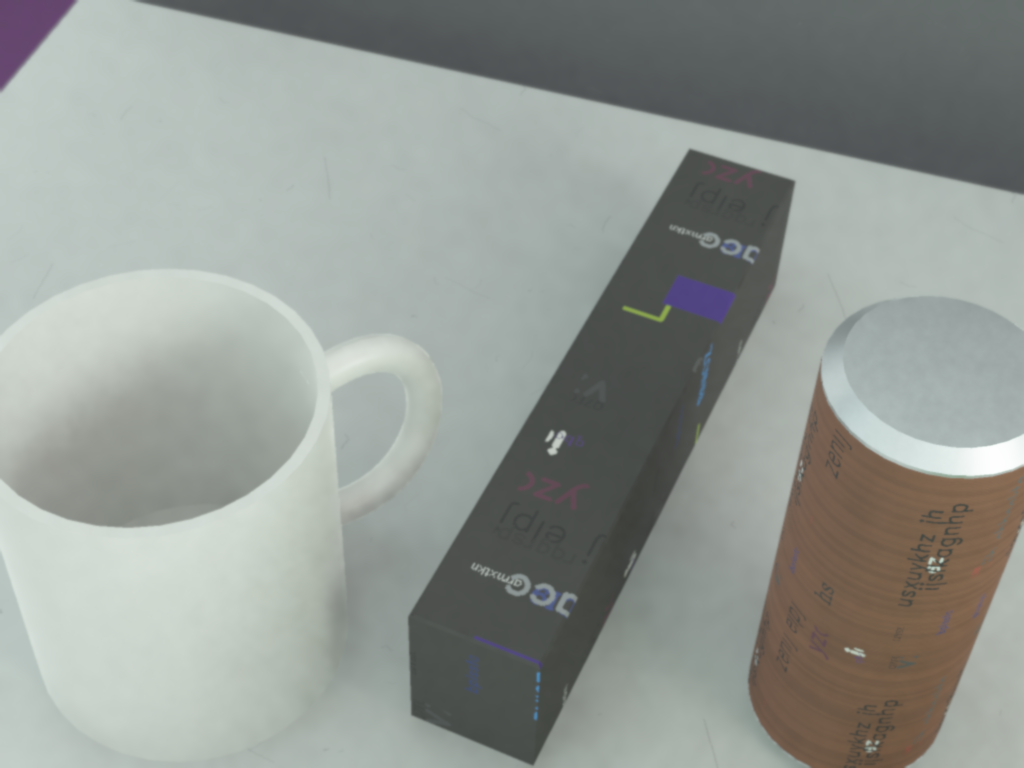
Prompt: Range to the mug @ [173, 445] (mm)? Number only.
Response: 484

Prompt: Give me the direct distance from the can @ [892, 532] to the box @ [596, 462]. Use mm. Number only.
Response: 108

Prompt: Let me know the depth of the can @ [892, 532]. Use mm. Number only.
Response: 374

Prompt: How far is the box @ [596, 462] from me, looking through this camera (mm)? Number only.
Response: 462

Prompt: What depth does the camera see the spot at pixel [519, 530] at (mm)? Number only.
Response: 446

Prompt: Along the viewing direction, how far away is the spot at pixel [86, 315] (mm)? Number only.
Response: 437

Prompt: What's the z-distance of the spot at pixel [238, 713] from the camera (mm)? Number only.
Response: 442

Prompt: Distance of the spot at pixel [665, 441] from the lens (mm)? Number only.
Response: 478

